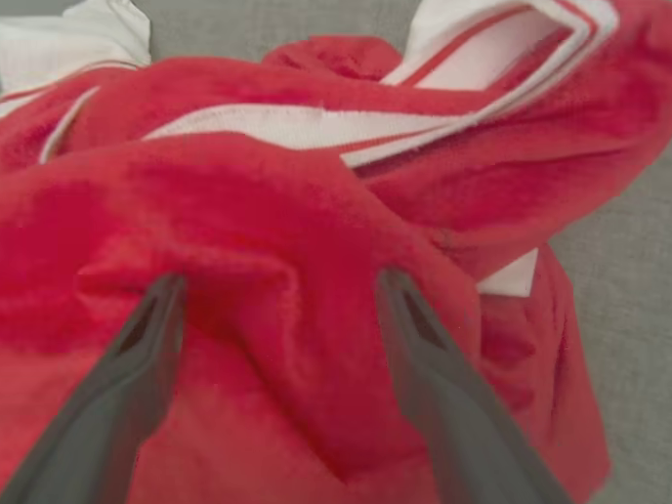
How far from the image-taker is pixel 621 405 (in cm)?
15.5

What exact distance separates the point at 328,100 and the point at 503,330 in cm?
8.4

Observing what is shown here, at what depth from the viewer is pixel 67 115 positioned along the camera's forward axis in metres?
0.147

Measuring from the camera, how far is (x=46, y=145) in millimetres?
146

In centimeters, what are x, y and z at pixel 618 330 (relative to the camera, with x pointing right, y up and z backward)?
(9.3, -2.6, -16.1)

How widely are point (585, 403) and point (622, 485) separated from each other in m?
0.030

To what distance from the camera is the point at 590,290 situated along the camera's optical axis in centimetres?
16.5

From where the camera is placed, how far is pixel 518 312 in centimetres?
14.7

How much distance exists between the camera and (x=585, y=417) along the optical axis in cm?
14.6

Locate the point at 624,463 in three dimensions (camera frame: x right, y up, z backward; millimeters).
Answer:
(90, -66, -152)

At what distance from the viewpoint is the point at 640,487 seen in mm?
150

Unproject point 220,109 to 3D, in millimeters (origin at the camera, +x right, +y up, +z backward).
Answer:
(-36, 44, -144)

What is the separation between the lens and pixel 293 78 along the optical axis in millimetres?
144

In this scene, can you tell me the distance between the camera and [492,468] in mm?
65
